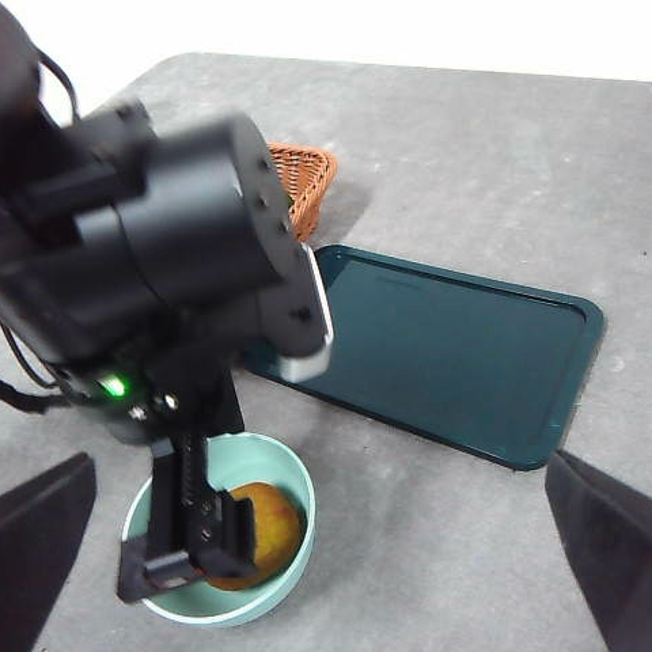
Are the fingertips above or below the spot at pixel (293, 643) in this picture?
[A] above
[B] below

[A]

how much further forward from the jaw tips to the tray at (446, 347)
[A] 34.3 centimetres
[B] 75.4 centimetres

[A]

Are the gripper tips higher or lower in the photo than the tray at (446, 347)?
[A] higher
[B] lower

[B]

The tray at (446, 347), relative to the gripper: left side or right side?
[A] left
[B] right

[B]

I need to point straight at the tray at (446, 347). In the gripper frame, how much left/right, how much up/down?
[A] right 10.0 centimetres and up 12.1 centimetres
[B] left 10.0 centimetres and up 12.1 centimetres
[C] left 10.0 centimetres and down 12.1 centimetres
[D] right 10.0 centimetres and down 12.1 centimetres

[D]

